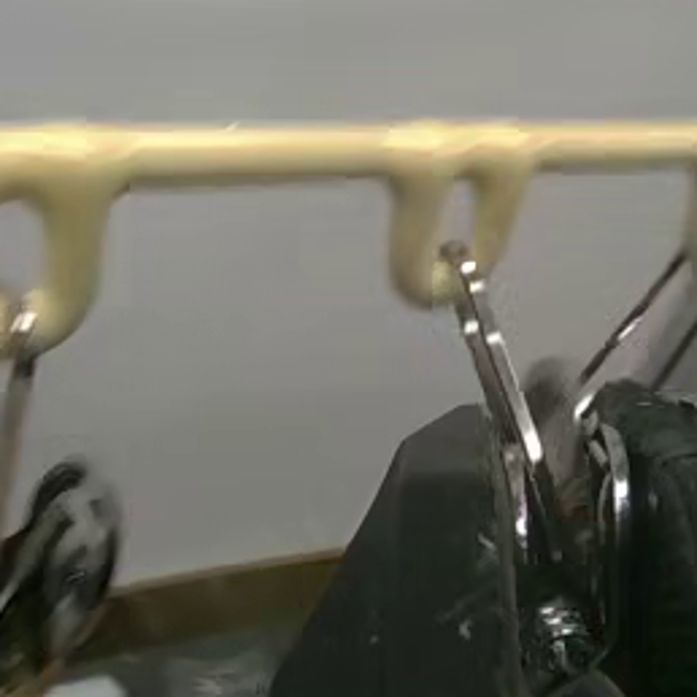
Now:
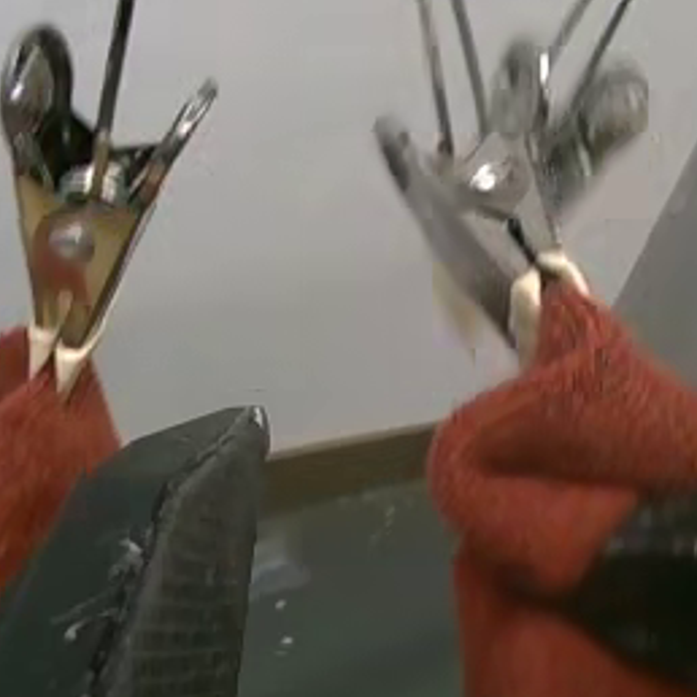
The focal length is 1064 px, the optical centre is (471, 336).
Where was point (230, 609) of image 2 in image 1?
on the gripper
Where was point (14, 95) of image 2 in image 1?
moved
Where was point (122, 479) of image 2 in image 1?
on the gripper
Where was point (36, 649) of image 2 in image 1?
on the gripper
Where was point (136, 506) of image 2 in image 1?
on the gripper
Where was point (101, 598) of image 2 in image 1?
on the gripper
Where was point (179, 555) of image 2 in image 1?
on the gripper
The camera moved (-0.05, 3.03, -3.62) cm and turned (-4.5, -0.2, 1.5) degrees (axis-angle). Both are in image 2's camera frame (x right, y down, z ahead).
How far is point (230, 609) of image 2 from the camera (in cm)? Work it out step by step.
Match in image 1: it moves with the camera, so can't triangulate
Depth by eye ≈ 8.5 cm
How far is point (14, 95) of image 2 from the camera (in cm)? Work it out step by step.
Match in image 1: it moved, so can't triangulate
Depth by eye ≈ 16.1 cm
